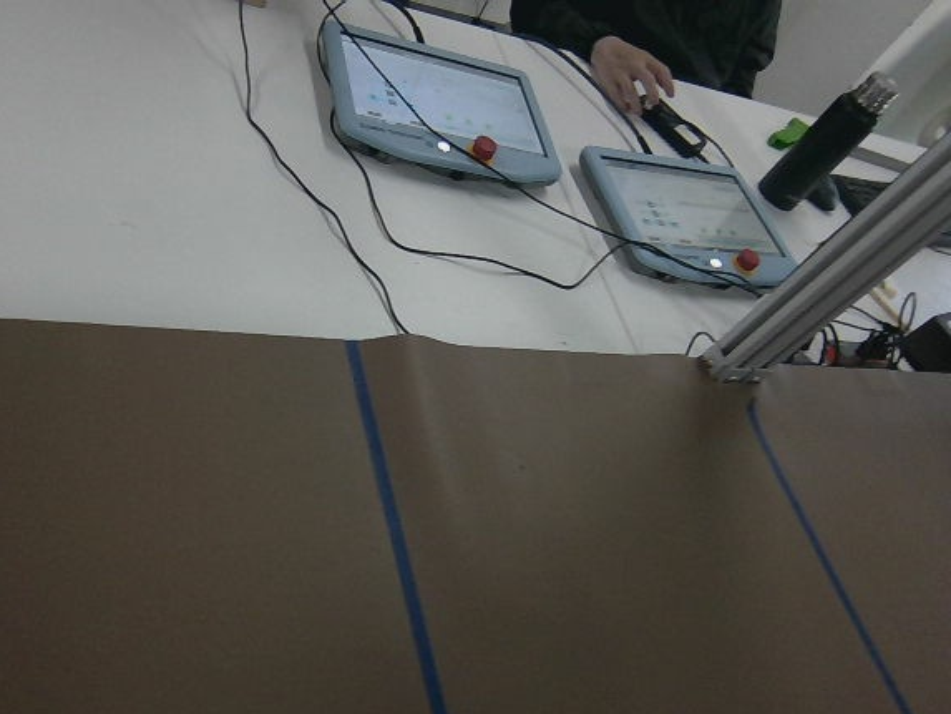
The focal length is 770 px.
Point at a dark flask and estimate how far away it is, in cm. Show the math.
Pixel: (845, 123)
Opposite edges: (815, 125), (846, 155)
Span in the image = sqrt((846 - 815)^2 + (155 - 125)^2) = 43 px
True span: about 6.5 cm
Depth = focal length * true span / span in the image = 770 * 6.5 / 43 = 116.4 cm
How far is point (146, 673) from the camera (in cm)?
42.1
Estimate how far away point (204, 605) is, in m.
0.453
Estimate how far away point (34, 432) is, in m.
0.469
